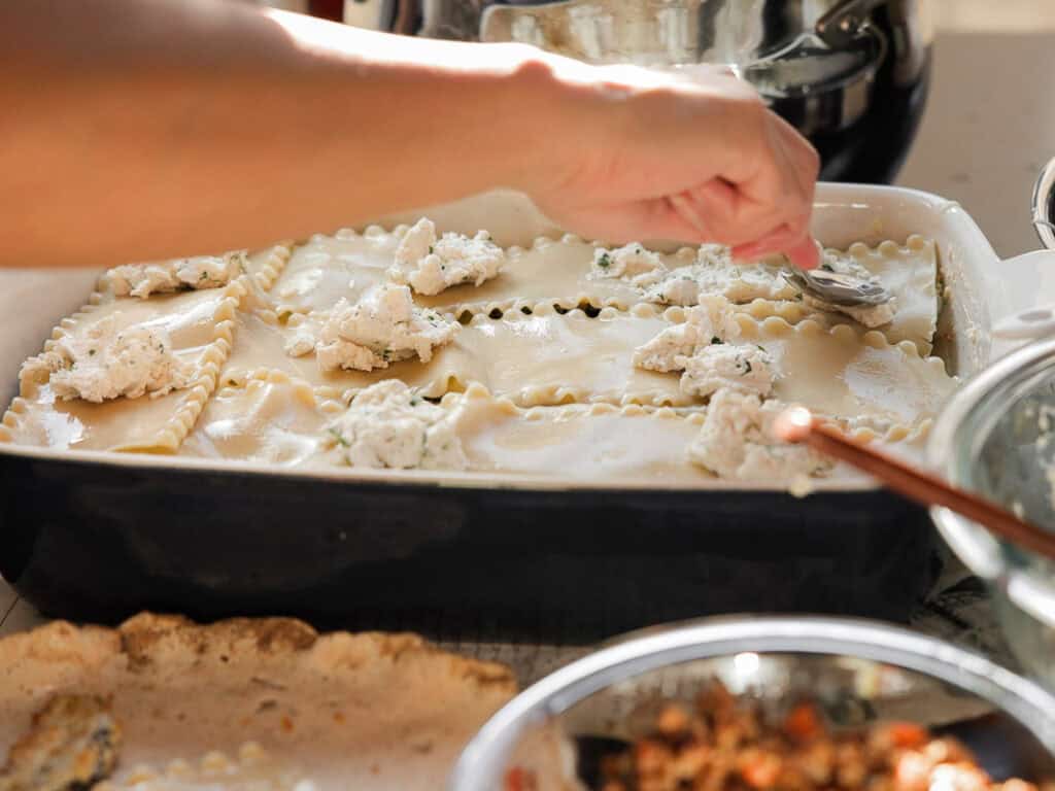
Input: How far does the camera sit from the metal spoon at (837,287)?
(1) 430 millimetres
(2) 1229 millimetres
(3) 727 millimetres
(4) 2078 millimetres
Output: 3
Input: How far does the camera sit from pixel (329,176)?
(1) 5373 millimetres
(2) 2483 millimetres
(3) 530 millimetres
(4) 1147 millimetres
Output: 3
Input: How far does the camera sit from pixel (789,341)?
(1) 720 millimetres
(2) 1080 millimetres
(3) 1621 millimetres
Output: 1
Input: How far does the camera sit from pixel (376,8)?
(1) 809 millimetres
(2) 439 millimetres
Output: 1
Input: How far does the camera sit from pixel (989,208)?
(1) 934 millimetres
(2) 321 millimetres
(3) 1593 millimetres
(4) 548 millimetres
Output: 1
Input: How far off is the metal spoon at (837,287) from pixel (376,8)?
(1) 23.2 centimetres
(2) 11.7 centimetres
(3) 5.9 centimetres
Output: 1
